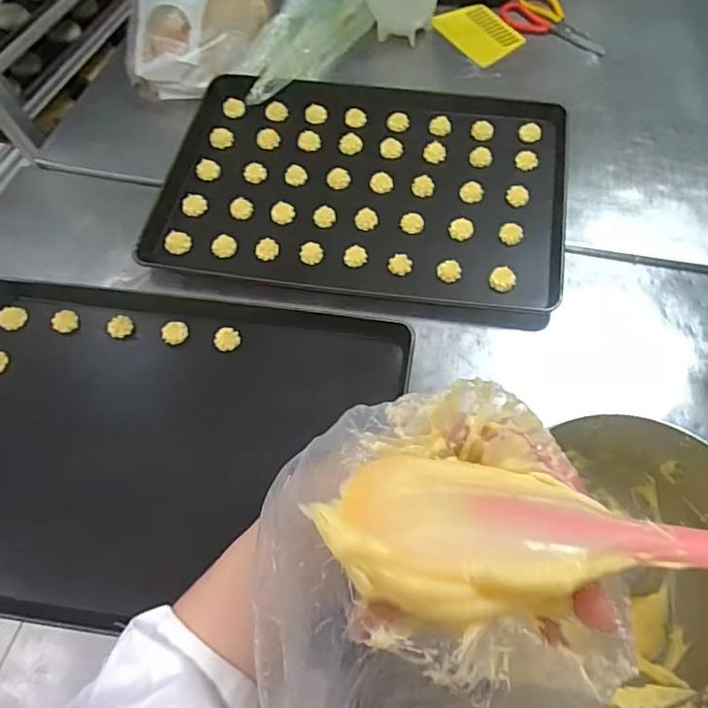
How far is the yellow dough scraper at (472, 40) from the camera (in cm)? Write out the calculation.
Opposite edges: (432, 18), (525, 42)
Real size ≈ 18.1 cm
Size in pixels = √((525 - 432)² + (42 - 18)²) = 96 px
Focal length ≈ 540 px
Distance from the camera = focal length · real size / size in pixels = 540 · 18.1 / 96 = 101.8 cm
